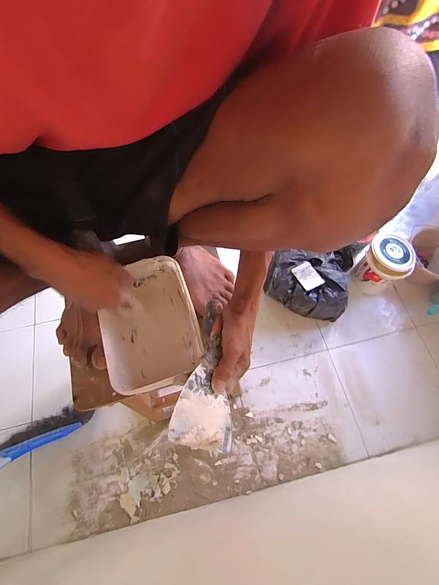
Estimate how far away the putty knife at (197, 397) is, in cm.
37.3
